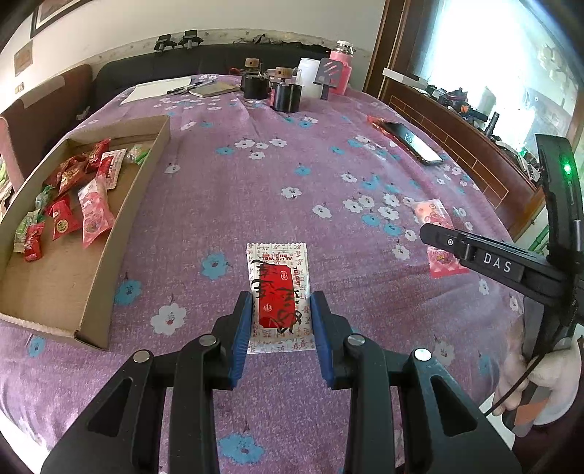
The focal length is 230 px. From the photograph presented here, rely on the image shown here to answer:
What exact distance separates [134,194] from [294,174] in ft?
0.556

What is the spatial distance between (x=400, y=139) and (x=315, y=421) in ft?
1.566

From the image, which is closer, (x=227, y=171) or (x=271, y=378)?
(x=271, y=378)

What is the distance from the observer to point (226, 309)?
141mm

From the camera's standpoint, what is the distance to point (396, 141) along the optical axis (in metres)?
0.380

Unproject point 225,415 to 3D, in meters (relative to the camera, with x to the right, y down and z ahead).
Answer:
(-0.031, 0.097, 0.094)

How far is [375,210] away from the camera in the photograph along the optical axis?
23.2 centimetres

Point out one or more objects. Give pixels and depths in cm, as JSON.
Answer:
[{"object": "white container", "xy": [310, 77], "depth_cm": 43.2}, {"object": "red panel", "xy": [279, 295], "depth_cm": 11.6}, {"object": "shallow cardboard box", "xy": [120, 233], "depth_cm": 13.8}, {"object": "purple flowered tablecloth", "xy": [256, 190], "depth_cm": 22.3}]

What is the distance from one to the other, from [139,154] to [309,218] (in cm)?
20.6

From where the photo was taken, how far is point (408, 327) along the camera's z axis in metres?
0.146

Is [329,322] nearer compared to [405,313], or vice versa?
[329,322]

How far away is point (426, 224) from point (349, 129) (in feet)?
0.921

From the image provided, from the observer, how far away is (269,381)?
113mm

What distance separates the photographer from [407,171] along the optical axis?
0.312 metres

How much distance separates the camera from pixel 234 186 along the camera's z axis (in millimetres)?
222

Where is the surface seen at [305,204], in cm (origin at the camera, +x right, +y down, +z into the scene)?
(2.4, -3.5, 22.0)

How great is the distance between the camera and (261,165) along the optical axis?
0.253 meters
